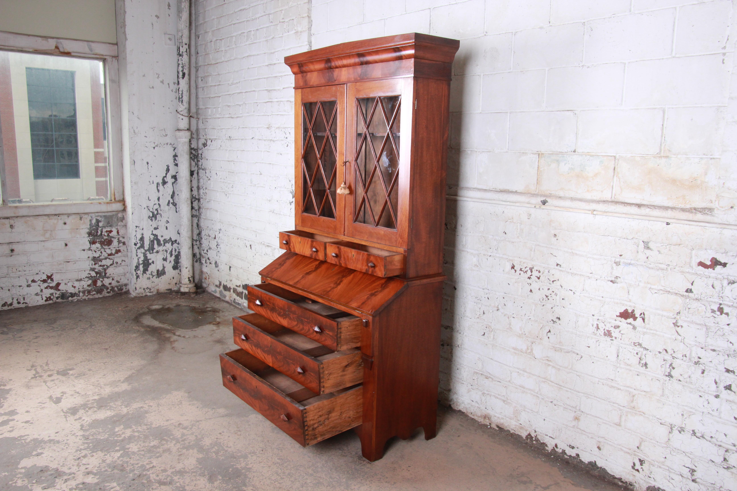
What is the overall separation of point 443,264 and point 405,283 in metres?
0.52

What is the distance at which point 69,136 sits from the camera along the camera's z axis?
421 centimetres

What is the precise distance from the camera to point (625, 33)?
1861mm

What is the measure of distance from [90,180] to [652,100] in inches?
167

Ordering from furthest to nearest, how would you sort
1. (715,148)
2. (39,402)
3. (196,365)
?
(196,365), (39,402), (715,148)

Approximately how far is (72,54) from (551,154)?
154 inches

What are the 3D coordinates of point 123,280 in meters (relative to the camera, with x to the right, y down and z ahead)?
(-2.19, 0.31, 4.61)

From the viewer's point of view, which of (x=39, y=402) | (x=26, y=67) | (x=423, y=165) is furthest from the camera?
(x=26, y=67)

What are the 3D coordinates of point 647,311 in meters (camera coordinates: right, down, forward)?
(1.03, 0.25, 1.90)

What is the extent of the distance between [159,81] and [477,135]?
3147 millimetres

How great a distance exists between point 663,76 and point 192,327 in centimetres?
329

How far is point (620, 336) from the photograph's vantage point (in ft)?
6.50

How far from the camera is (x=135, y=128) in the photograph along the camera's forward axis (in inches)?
169

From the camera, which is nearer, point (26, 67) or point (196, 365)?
point (196, 365)

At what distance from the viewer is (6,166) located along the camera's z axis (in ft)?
13.0

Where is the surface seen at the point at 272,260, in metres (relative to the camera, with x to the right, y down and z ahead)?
(-0.72, 0.11, 3.83)

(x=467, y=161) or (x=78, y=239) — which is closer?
(x=467, y=161)

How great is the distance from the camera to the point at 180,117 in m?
4.46

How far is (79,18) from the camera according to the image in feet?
13.5

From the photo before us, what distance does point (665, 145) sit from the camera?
1797 millimetres

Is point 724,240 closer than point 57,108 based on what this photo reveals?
Yes

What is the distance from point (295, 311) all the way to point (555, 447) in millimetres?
1275

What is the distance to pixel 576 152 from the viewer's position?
2035mm
